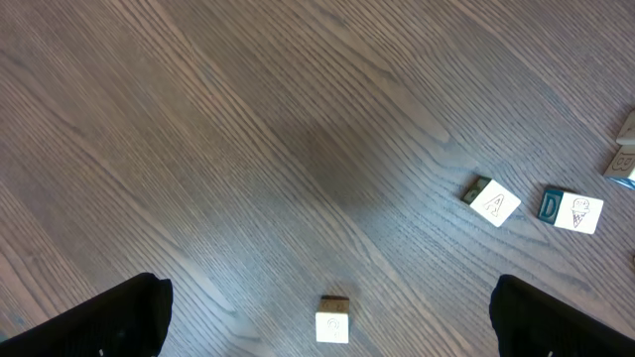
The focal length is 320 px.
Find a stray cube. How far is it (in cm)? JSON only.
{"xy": [331, 315], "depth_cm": 30.1}
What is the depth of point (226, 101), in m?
0.33
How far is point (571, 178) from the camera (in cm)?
28.5
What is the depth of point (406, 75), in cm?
29.8
